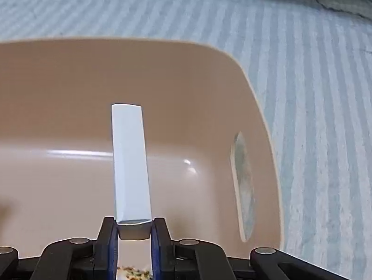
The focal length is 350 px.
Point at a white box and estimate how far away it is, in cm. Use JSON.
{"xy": [130, 165], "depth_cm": 14.0}
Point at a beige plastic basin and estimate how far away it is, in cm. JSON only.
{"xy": [62, 62], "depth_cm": 27.7}
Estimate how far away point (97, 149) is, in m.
0.329
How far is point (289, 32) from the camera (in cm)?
47.2
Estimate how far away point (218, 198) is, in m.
0.275
